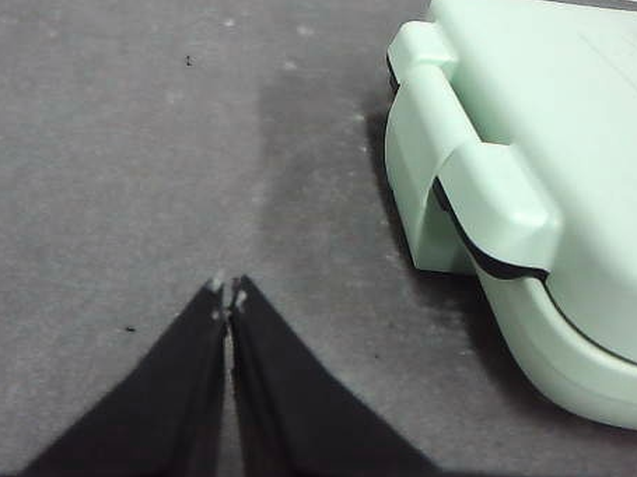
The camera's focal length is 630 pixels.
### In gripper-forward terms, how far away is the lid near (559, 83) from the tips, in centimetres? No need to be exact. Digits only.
18

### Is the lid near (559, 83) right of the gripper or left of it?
right

